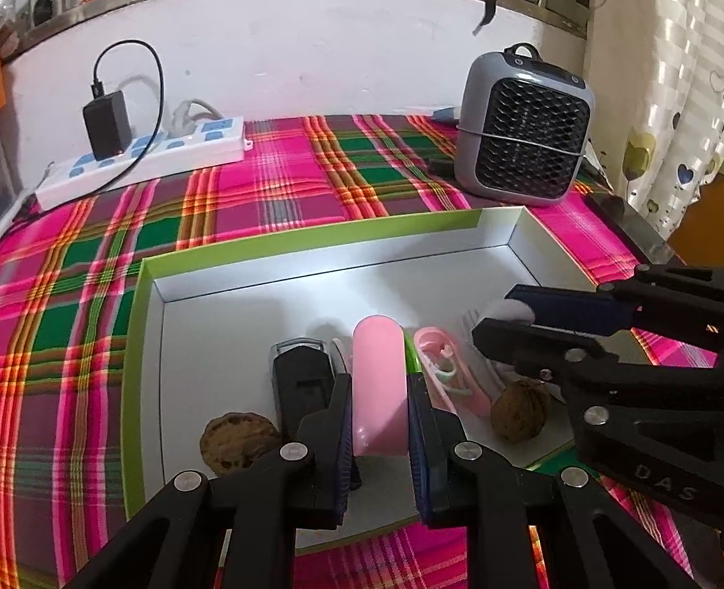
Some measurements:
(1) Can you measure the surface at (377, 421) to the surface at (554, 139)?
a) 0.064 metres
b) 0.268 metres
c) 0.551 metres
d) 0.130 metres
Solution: b
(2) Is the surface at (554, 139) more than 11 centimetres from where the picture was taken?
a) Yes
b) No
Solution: a
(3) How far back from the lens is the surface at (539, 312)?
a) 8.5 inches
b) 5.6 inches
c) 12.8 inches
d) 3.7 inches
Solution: b
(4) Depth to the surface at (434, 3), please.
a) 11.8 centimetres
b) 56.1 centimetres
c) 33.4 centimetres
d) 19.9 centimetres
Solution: c
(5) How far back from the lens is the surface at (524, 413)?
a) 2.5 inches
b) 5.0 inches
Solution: b
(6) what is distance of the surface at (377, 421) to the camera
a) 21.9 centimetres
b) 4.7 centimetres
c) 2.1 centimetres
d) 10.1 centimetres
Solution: d
